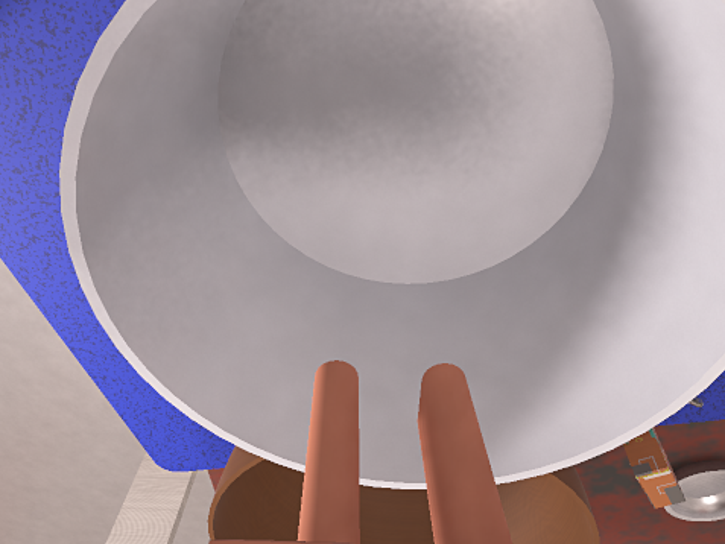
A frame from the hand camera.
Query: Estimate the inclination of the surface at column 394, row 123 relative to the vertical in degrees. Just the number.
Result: 90
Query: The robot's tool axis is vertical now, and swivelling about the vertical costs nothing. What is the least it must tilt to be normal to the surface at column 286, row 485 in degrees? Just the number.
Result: 65
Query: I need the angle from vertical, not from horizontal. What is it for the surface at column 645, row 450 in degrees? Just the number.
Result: 0
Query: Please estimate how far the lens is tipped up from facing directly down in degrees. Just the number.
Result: 36
